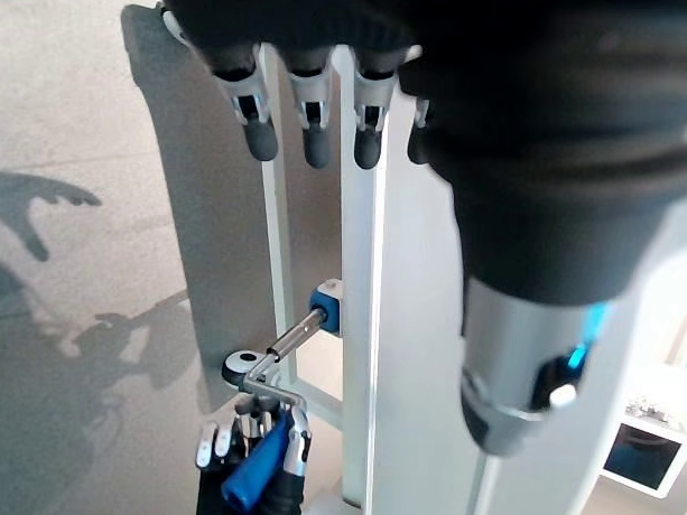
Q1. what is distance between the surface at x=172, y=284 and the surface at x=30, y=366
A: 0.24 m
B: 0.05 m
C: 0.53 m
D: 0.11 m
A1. A

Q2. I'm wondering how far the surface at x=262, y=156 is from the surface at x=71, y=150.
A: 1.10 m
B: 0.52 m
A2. B

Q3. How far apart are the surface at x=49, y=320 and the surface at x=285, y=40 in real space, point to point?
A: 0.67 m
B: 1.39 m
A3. A

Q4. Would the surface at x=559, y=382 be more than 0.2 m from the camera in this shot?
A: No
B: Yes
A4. A

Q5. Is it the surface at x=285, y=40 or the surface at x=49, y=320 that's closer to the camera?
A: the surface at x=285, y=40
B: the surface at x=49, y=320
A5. A

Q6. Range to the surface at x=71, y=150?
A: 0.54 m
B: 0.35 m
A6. A

